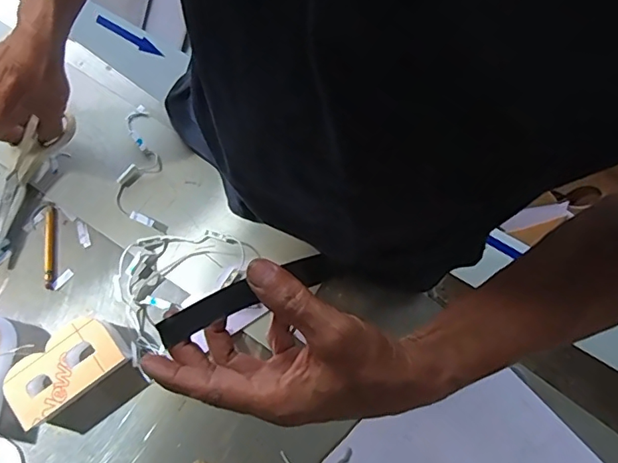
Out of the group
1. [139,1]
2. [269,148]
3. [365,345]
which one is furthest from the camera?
[139,1]

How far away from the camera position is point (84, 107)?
54.1cm

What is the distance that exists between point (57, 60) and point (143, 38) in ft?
3.282

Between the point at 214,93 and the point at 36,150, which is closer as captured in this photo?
the point at 214,93

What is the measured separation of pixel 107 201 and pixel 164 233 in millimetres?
73

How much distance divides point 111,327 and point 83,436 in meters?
0.108

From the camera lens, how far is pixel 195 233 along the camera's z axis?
52.0cm

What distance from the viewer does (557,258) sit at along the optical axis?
1.181 feet

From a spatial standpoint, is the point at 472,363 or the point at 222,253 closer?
the point at 472,363

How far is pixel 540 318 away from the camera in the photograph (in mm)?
325

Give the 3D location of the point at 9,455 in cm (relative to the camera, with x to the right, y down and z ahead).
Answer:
(-29.1, 21.9, 45.2)

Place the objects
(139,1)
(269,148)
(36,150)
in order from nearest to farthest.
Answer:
(269,148) < (36,150) < (139,1)

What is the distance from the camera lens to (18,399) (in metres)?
0.430

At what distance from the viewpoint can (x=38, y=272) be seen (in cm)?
49.5

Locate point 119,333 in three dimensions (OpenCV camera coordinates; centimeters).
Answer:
(-19.3, 10.5, 48.9)

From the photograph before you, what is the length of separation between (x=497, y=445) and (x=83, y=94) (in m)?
0.564

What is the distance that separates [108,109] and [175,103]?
111mm

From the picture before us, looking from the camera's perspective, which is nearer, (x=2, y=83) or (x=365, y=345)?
(x=365, y=345)

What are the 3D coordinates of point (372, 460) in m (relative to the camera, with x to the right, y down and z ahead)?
(0.057, 0.217, 0.494)

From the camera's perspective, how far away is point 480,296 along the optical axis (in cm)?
34.9

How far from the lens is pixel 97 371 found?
1.461 ft

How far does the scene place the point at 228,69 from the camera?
1.104 feet
